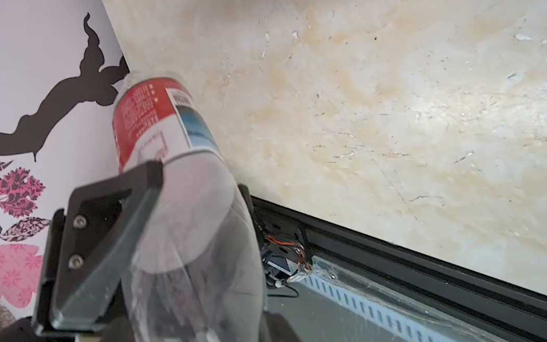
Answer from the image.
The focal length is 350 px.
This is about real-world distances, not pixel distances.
Pixel (81, 106) lies at a distance from pixel (524, 25) of about 0.65 metres.
Between pixel (535, 302) and pixel (23, 179), the one that comes first in depth is pixel (535, 302).
In this image, the depth of pixel (81, 106) is roughly 0.62 metres.
